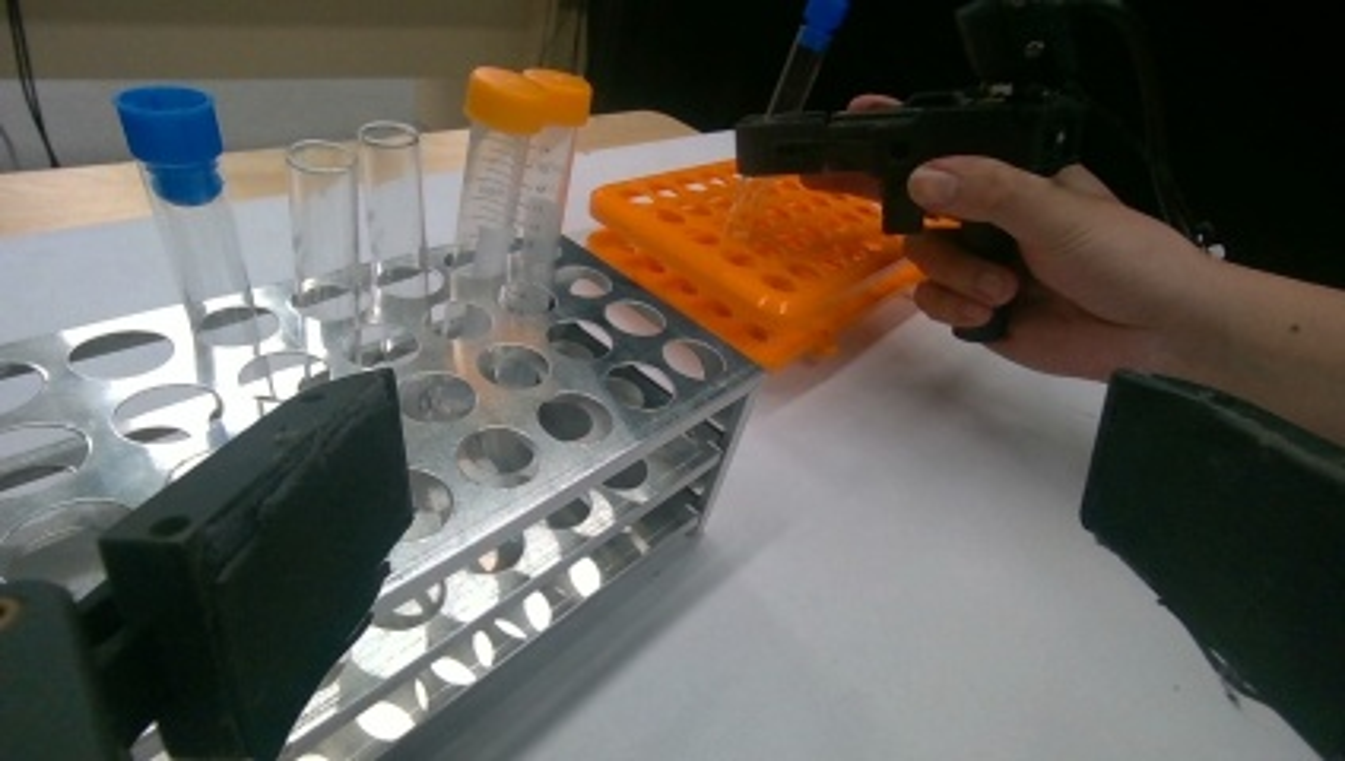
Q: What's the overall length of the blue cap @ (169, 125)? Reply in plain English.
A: It's 0.9 inches long.
